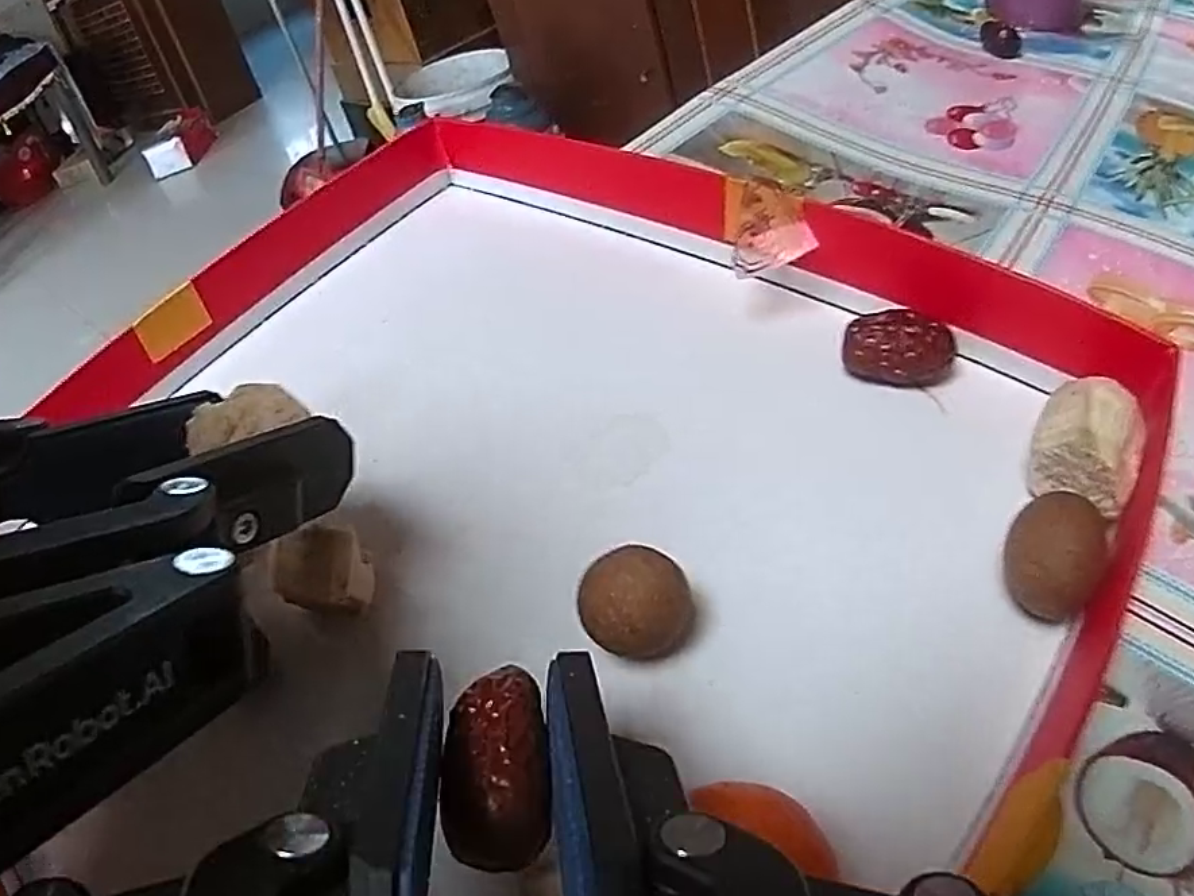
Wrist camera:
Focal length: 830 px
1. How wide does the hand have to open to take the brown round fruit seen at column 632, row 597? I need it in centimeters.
2.1 centimeters
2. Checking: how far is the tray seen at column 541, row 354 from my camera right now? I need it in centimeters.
22.7 centimeters
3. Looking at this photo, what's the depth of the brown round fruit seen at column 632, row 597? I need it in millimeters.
145 millimeters
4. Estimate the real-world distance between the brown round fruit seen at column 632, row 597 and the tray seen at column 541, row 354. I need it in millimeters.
98 millimeters
